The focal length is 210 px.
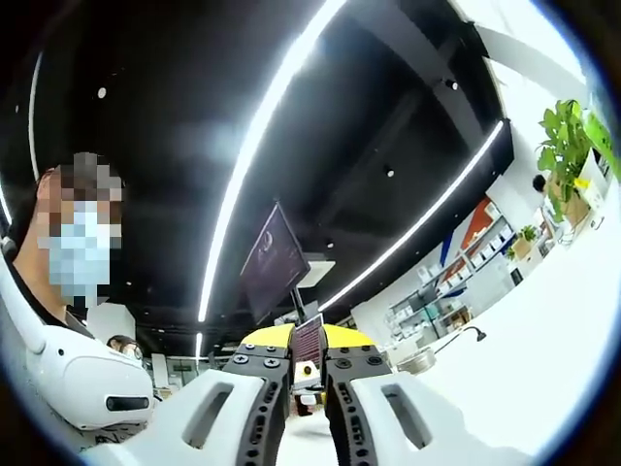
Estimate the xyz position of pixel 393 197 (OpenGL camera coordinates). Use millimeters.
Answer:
(1338, 544, -2995)

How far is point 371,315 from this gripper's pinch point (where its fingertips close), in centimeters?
578.4

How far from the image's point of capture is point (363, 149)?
2.280m

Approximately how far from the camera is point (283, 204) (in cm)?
257.3

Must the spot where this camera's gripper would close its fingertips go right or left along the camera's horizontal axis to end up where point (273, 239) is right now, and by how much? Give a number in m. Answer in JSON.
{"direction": "left", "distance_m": 0.171}

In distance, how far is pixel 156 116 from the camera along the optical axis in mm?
1310

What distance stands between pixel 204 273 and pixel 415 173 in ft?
12.345

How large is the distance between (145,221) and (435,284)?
20.498 feet

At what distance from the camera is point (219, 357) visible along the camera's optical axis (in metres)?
4.932

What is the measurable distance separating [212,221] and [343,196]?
5.827 ft

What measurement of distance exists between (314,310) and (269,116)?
1.878 metres

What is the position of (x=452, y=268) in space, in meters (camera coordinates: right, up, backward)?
(3.756, -0.944, -4.310)

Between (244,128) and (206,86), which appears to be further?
(244,128)

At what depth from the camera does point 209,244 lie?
2685 mm

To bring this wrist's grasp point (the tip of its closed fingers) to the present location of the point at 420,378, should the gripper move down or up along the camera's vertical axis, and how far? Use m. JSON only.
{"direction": "down", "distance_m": 0.365}

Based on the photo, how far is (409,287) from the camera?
4946mm

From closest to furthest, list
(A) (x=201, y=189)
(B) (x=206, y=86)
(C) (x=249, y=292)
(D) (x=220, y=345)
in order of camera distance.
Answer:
1. (C) (x=249, y=292)
2. (B) (x=206, y=86)
3. (A) (x=201, y=189)
4. (D) (x=220, y=345)

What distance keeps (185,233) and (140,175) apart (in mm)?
1043

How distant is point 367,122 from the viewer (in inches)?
79.63

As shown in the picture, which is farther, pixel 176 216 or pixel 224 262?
pixel 224 262

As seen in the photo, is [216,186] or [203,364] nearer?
[216,186]

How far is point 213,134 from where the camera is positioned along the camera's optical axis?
1.700m

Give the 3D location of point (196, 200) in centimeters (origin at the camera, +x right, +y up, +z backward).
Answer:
(-132.3, 37.6, -215.2)

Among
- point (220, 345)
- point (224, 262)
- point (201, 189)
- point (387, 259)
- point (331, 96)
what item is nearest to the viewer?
point (331, 96)

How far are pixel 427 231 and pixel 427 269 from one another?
128.4cm

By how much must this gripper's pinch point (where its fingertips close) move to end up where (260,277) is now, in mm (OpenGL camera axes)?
(-253, -173, -875)

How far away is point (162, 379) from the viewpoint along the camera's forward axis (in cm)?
417.2
